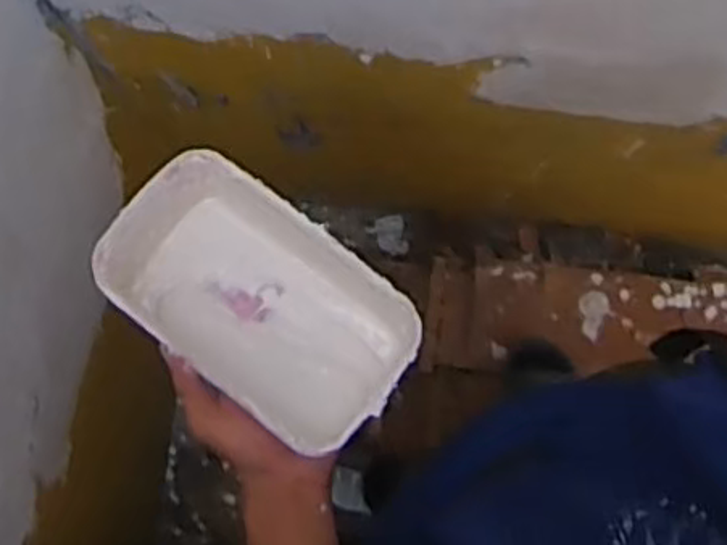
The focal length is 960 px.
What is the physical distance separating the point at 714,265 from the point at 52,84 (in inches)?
50.15

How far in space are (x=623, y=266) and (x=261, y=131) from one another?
736mm

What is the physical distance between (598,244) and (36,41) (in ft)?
3.401

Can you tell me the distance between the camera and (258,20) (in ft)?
3.116

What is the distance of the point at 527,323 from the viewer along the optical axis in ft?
5.342

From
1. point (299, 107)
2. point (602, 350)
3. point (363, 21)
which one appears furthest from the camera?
point (602, 350)

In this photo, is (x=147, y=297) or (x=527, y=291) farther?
(x=527, y=291)

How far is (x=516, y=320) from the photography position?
162.9cm

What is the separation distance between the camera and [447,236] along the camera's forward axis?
1671 millimetres

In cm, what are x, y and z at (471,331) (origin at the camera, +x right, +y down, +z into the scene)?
(18.2, 9.9, 162.2)

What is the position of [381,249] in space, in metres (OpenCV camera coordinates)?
(0.031, -0.041, 1.681)

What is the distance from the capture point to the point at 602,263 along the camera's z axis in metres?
1.647

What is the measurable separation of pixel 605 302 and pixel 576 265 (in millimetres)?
80

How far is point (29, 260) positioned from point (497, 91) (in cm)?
51.5

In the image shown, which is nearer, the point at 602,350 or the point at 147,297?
the point at 147,297

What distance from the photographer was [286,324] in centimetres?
63.2

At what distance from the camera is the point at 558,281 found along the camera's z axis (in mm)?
1641

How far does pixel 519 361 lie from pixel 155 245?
1068 millimetres

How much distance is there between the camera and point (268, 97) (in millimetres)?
1201

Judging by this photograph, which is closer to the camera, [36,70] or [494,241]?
[36,70]

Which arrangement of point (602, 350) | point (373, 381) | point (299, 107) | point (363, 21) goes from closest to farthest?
1. point (373, 381)
2. point (363, 21)
3. point (299, 107)
4. point (602, 350)

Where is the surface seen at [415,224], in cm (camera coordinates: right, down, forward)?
(9.0, -8.3, 167.5)

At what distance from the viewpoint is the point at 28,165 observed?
919 millimetres
